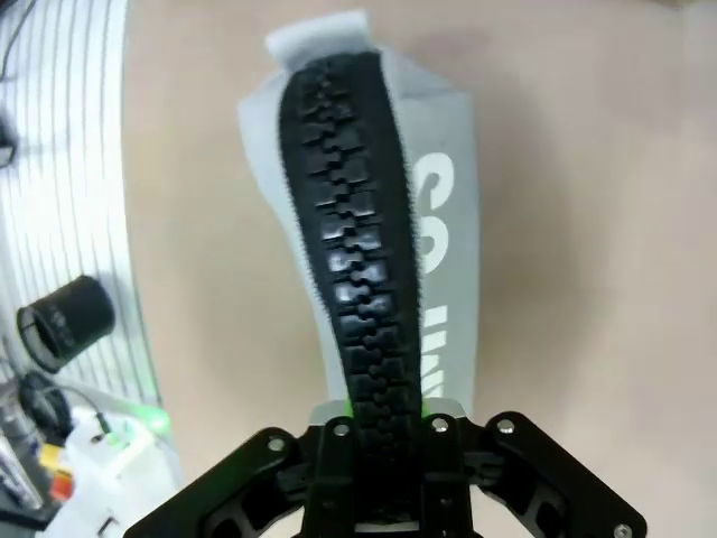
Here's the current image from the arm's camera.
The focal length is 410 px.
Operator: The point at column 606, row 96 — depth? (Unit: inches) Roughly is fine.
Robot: The point at column 606, row 96 sits about 5 in away.
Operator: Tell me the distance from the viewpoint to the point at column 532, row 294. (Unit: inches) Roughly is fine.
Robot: It's roughly 7 in from the lens.
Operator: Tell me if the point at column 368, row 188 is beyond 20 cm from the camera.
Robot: nope
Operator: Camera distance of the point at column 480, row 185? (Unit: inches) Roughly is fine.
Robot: 6 in or so.
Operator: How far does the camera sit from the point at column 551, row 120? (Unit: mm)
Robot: I'd say 147 mm.
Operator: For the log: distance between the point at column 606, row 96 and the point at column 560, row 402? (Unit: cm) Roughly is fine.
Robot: About 15 cm apart.
